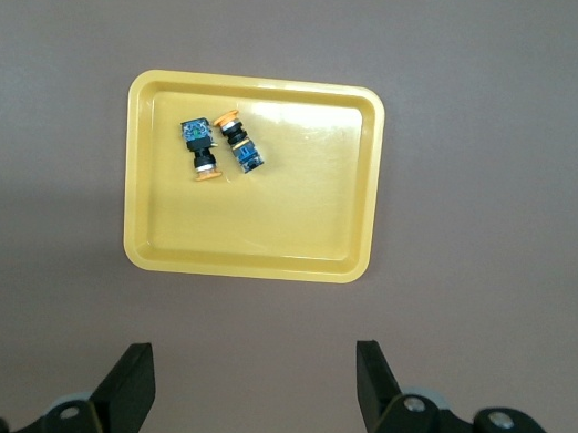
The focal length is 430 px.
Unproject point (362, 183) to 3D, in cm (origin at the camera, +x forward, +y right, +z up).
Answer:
(58.4, 10.0, 4.6)

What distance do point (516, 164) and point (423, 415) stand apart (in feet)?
1.91

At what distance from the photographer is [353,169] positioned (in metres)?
0.59

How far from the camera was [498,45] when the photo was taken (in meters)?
0.57

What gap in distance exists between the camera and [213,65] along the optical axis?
1.845 ft

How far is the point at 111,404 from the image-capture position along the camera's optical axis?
117mm

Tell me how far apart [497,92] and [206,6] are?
0.41m

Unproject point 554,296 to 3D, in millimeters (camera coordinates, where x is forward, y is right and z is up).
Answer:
(633, 388, -116)

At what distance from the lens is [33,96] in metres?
0.56

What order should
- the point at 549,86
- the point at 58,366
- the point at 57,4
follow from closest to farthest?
the point at 57,4
the point at 549,86
the point at 58,366

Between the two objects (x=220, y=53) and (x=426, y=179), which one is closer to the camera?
(x=220, y=53)

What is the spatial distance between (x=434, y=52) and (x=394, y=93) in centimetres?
7.6

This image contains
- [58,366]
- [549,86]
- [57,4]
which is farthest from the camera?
[58,366]

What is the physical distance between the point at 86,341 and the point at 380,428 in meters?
0.62

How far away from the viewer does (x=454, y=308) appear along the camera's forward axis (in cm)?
63.1

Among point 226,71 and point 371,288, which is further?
point 371,288

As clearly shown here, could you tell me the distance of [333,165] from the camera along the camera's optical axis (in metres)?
0.59

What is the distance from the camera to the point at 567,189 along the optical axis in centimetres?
60.7

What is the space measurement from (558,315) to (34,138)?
787 mm

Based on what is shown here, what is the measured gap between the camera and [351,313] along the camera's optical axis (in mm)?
626

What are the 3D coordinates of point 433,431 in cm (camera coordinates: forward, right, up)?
(10.3, 3.4, -5.1)

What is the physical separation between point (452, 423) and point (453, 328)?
0.57 m

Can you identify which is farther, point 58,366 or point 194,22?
point 58,366
